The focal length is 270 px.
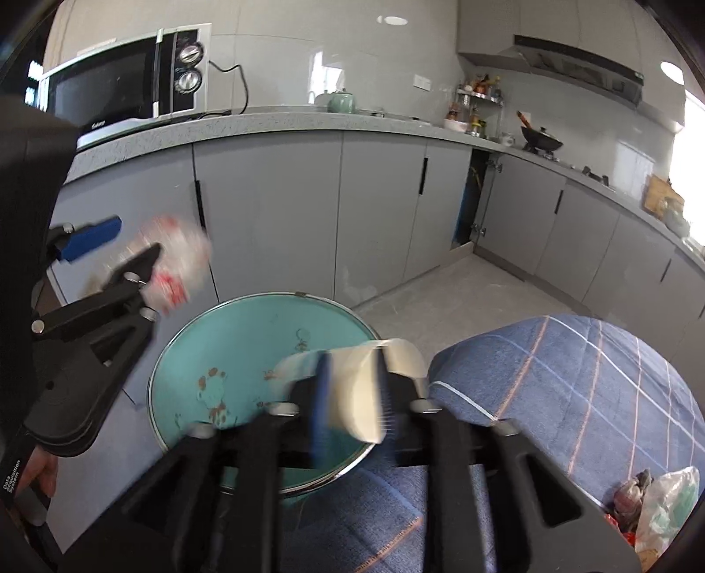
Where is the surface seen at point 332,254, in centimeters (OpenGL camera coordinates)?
(-5.3, 11.0, -86.4)

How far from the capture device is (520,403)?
0.18 m

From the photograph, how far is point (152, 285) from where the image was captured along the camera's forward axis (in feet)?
0.41

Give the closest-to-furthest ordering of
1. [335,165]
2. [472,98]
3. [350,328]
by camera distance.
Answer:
[350,328] → [335,165] → [472,98]

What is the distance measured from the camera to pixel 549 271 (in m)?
1.34

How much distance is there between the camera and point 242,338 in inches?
12.10

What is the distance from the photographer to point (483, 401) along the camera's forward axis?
0.592 feet

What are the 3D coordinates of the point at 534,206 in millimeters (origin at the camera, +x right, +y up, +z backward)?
(1098, 487, -1287)

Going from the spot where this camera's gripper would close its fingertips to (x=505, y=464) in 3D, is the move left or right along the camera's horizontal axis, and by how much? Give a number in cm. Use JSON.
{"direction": "right", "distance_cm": 4.1}

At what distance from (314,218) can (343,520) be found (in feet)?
2.36

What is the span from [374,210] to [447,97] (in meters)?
1.49

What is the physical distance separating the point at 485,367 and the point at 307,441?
19.2cm

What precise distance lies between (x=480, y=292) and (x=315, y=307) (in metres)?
1.33

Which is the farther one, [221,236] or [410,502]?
[221,236]

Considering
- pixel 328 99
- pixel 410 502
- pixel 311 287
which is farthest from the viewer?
pixel 328 99

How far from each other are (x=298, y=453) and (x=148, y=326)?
0.09 metres

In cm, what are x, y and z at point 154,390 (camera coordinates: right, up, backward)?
(-16.9, -8.8, -18.0)

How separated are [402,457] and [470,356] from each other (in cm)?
18.1

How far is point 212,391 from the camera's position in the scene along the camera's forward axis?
0.29 meters

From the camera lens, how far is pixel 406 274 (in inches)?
49.22

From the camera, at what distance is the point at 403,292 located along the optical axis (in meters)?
1.32

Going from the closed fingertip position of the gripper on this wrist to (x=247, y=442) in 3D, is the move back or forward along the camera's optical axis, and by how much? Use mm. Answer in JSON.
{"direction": "back", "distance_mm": 66}

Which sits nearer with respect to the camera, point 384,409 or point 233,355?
point 384,409

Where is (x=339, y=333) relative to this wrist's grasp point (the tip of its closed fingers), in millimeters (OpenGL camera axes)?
(-11, -13, -167)

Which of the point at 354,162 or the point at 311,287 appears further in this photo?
the point at 311,287

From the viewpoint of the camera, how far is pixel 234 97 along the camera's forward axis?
839mm

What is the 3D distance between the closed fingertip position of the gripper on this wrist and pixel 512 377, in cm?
16.3
